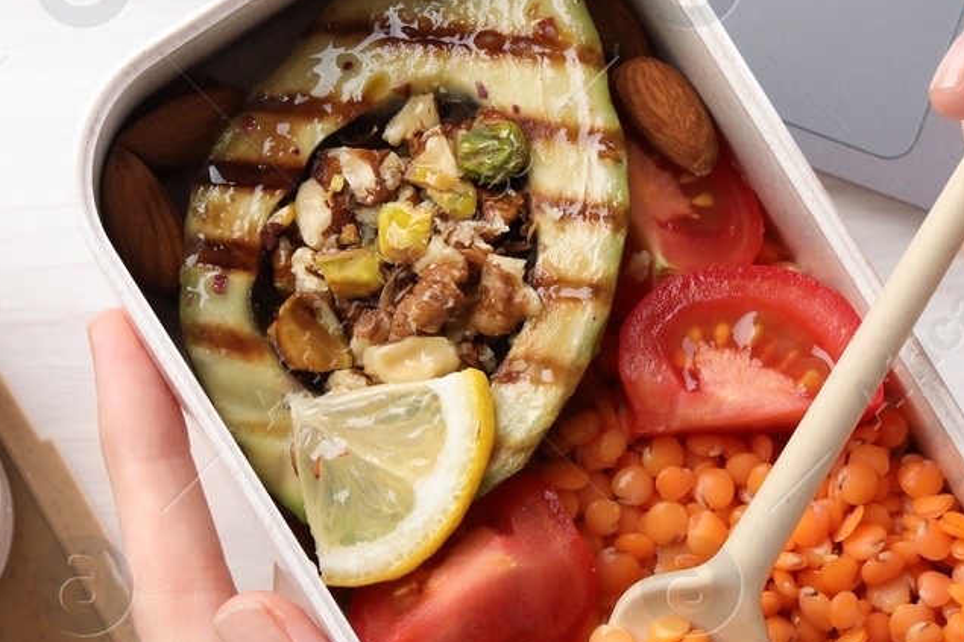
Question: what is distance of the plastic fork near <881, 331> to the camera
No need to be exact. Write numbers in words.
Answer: twenty-five centimetres

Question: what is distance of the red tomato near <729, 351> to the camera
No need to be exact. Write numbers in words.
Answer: twenty-seven centimetres

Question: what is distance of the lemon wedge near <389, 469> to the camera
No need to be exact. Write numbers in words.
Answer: twenty-six centimetres

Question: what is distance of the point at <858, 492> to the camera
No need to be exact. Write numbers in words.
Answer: twenty-six centimetres

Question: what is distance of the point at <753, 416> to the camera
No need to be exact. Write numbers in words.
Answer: twenty-seven centimetres

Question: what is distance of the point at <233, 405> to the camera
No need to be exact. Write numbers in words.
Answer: twenty-six centimetres

